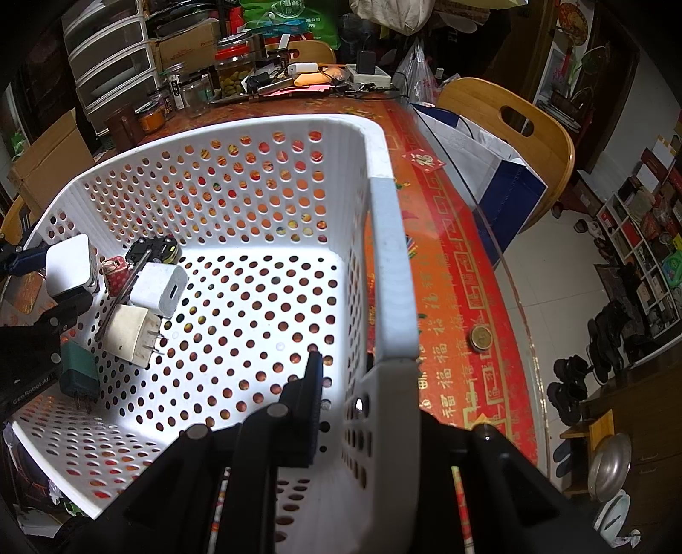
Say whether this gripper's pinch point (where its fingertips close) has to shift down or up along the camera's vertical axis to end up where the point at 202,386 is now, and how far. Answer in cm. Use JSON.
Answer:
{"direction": "down", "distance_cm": 3.3}

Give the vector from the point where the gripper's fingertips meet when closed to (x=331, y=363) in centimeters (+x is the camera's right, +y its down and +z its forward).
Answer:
(-0.8, 1.3, 5.1)

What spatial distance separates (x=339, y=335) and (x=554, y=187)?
487mm

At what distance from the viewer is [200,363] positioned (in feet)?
0.573

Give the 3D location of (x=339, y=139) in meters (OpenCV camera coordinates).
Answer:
(-0.001, -0.093, 0.140)

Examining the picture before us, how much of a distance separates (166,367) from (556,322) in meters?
1.544

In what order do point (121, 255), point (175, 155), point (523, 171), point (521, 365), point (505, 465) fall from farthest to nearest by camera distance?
point (523, 171), point (121, 255), point (521, 365), point (175, 155), point (505, 465)

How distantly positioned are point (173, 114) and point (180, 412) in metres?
0.744

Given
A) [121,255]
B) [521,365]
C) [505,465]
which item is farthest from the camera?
[121,255]

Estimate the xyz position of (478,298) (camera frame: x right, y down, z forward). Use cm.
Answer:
(12.9, 0.5, 22.1)

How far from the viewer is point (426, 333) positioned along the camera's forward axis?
203mm

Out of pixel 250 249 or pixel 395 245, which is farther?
pixel 250 249

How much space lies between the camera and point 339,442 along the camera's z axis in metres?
0.151

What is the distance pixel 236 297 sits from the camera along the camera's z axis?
204 millimetres

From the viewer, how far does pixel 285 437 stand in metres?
0.071

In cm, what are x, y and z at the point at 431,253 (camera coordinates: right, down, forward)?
(8.9, -3.9, 24.5)

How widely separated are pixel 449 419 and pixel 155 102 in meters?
0.820

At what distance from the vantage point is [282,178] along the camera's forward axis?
0.171 m

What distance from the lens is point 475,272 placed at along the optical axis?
9.28 inches

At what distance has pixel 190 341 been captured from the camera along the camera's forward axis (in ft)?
0.601

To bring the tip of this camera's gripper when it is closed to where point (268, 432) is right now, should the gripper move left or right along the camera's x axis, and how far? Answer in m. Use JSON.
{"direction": "left", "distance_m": 0.023}

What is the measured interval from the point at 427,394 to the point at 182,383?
7.33 inches

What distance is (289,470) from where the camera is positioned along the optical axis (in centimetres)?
13.8

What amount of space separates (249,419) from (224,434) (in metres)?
0.011

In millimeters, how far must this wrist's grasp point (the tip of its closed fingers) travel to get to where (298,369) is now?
59

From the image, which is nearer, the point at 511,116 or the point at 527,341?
the point at 527,341

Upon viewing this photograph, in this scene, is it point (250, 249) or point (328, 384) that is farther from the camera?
point (250, 249)
